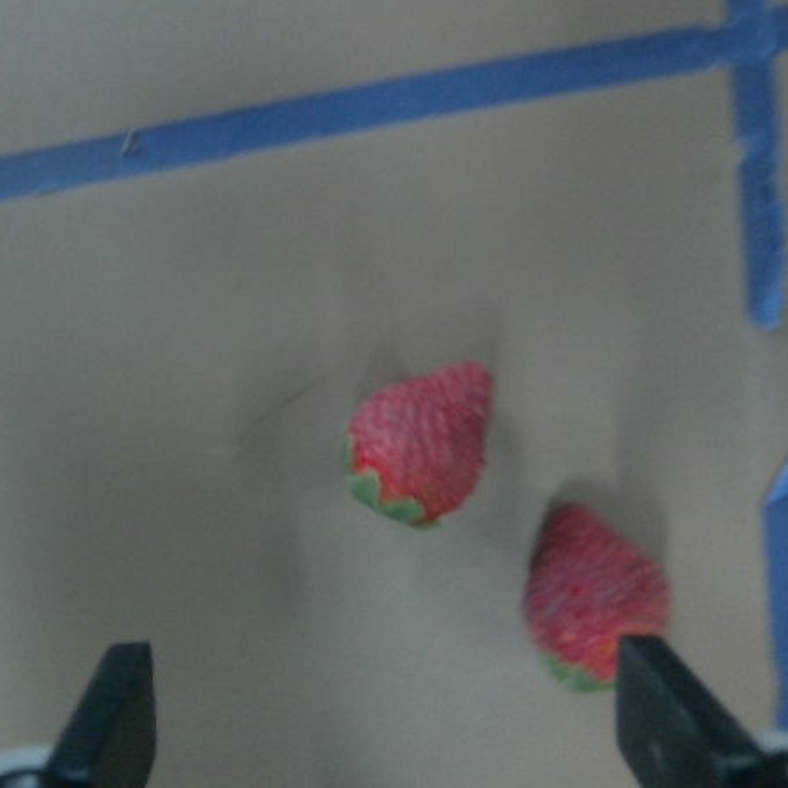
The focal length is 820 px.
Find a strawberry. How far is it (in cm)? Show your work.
Position in the image: (415, 436)
Edges: (406, 522), (423, 376)
Span in pixels = sqrt((423 - 406)**2 + (522 - 376)**2) = 147 px
True span ~ 3.3 cm
Distance = focal length * true span / span in pixels = 820 * 3.3 / 147 = 18.4 cm
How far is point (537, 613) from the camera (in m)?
0.179
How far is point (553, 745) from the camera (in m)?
0.202
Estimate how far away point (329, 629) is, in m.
0.200
